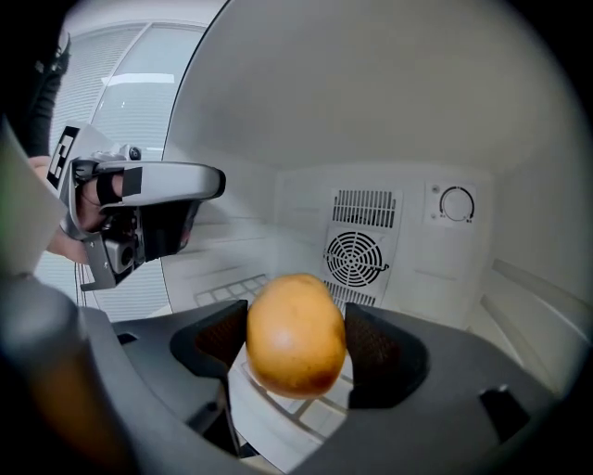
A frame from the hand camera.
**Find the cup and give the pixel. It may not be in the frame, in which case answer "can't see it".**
can't see it

